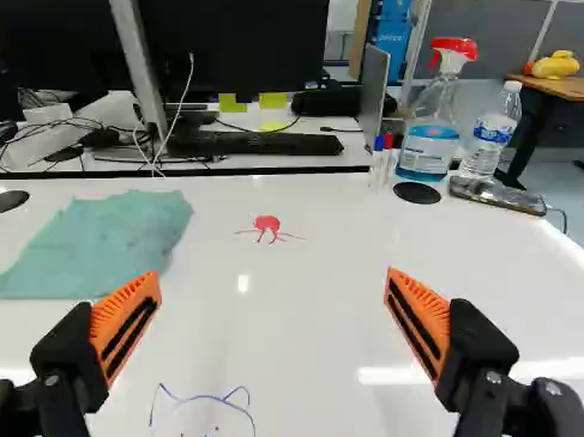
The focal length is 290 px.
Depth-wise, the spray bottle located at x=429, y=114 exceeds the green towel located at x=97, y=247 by one hundred eighty-eight millimetres.
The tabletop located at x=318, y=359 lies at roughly three hundred eight millimetres from the camera.
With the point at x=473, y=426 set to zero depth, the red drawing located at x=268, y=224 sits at four hundred one millimetres.
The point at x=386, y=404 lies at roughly two hundred seventy-seven millimetres from the camera.
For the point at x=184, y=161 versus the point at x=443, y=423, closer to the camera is the point at x=443, y=423.
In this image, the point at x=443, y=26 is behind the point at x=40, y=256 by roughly one thousand four hundred eighty-five millimetres.
